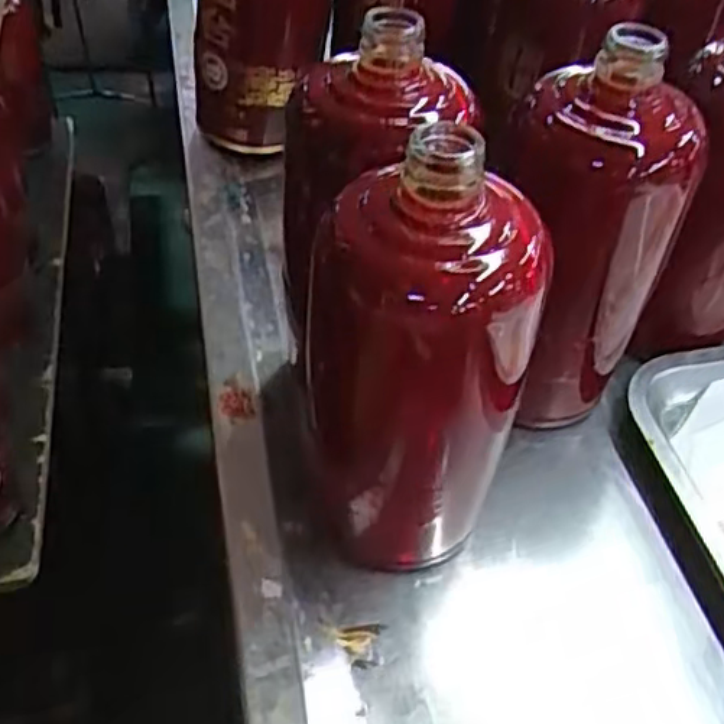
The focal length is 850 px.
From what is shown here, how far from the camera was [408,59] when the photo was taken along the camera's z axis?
0.331 meters

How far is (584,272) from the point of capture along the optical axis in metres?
0.384

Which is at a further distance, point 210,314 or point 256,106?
point 256,106

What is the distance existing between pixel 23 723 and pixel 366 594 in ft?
1.602

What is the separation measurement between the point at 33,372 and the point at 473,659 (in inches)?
18.81

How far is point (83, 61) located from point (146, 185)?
0.570 meters

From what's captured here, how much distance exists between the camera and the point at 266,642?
1.130ft

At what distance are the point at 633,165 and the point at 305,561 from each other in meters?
0.224

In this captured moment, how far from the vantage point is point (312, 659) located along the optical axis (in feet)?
1.123

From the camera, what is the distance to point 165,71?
7.346 ft

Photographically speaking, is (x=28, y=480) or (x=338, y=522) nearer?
(x=338, y=522)

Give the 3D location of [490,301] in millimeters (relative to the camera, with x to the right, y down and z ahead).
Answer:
(42, -20, 278)

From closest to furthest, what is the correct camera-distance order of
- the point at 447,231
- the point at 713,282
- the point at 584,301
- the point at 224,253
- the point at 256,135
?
the point at 447,231 < the point at 584,301 < the point at 713,282 < the point at 224,253 < the point at 256,135

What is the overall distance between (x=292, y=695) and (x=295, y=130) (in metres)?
0.232

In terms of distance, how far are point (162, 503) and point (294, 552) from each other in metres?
0.809

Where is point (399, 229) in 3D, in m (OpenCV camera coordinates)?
(0.012, -0.043, 0.277)

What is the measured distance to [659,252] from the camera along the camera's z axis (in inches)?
14.97

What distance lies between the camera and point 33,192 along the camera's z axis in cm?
90.4

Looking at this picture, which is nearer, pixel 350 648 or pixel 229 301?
pixel 350 648

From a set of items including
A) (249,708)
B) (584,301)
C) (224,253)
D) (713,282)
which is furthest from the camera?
(224,253)

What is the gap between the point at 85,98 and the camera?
219.3cm

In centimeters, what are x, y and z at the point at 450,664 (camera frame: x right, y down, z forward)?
(3.5, 12.2, 34.5)

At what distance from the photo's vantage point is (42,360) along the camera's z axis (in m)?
0.713
